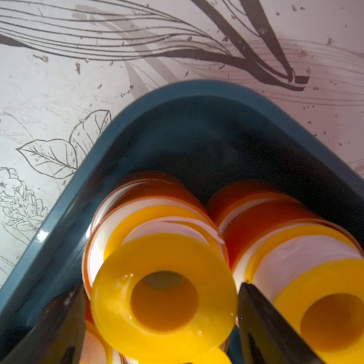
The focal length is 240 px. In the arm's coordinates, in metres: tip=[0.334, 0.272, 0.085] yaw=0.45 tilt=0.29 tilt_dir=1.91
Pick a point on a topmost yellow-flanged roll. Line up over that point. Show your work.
Topmost yellow-flanged roll: pixel (122, 308)
Spot straight below the gripper: (163, 300)
Error right in the image ≈ -0.014 m
Error up in the image ≈ 0.005 m (measured in the arm's xy plane; from this camera angle, the point appears below the landing spot)
Image right, in the arm's axes = (cos(yaw), sin(yaw)) = (cos(0.45), sin(0.45)) = (0.900, 0.435)
Image up, in the arm's axes = (-sin(yaw), cos(yaw)) = (-0.435, 0.900)
Move = error right × image right + error up × image up = -0.014 × (0.900, 0.435) + 0.005 × (-0.435, 0.900) = (-0.015, -0.002) m
Target = tip + move = (0.334, 0.272) + (-0.015, -0.002) = (0.319, 0.270) m
Length of the move = √((-0.015)² + (-0.002)²) = 0.015 m
Lined up to begin with (within 0.02 m)? 0.015 < 0.02, so yes
